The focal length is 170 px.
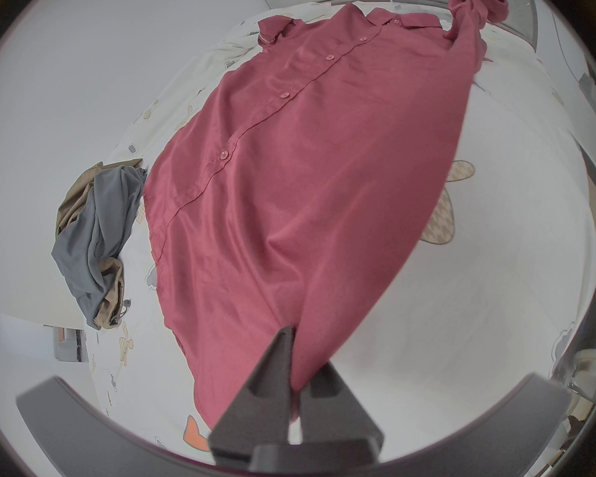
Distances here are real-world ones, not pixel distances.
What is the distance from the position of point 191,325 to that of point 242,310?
6.3 centimetres

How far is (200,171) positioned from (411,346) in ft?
0.848

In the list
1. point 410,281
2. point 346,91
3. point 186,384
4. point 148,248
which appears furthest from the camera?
point 148,248

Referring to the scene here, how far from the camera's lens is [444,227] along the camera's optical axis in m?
0.086

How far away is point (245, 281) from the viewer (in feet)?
0.375

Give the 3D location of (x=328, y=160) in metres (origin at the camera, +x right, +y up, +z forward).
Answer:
(0.024, 0.060, 0.126)

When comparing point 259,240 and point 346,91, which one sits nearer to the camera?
point 259,240

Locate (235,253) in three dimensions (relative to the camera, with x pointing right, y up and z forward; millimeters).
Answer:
(-48, -12, 130)

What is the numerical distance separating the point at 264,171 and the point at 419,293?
148 millimetres

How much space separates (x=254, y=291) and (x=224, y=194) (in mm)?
103

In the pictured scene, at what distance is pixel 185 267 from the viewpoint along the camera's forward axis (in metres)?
0.147

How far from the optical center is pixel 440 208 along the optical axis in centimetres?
9.0

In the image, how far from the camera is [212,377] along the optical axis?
0.321 ft

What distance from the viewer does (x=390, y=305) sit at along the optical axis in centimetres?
8.7

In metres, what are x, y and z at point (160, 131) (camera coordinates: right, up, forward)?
(-0.445, 0.355, 0.412)

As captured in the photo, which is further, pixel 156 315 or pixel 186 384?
pixel 156 315

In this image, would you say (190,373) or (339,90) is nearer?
(190,373)

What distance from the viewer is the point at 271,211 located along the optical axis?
13.2 centimetres

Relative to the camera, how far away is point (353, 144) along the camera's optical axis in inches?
4.72

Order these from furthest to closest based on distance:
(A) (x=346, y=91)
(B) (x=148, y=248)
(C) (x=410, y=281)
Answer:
(B) (x=148, y=248) → (A) (x=346, y=91) → (C) (x=410, y=281)

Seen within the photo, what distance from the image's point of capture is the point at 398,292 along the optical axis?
0.087 metres

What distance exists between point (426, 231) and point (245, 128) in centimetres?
21.2

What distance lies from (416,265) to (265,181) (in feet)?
0.418
